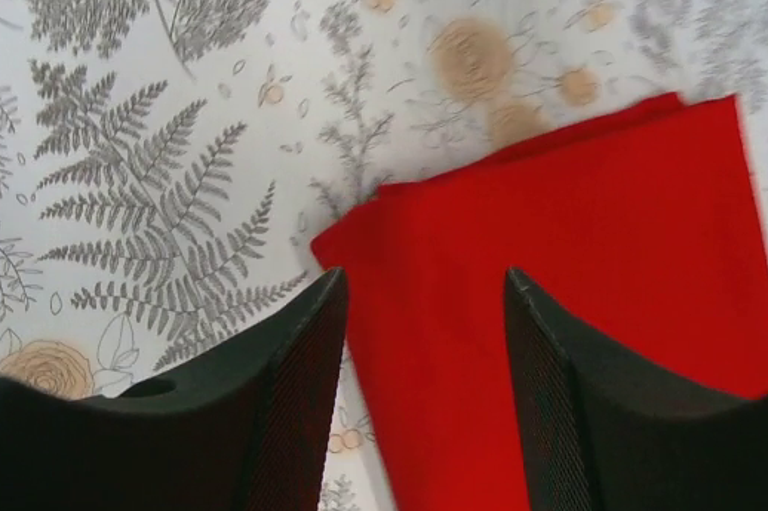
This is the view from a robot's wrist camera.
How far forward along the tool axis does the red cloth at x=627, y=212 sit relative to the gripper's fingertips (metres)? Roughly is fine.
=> 0.10 m
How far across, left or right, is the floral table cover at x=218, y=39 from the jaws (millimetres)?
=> 92 mm left
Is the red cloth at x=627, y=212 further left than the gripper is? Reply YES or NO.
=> NO
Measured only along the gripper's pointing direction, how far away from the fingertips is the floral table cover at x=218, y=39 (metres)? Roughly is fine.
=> 0.14 m
